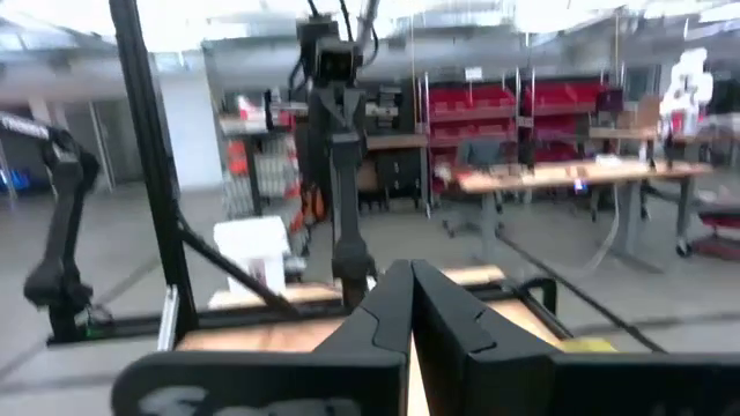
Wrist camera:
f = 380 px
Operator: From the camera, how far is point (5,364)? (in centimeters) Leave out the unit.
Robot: 214.6
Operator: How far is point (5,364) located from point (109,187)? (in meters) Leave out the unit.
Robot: 3.399
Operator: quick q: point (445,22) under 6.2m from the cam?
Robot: Yes
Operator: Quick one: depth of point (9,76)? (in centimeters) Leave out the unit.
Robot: 445.3
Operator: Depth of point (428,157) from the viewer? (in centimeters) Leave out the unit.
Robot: 463.2
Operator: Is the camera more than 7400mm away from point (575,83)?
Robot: No
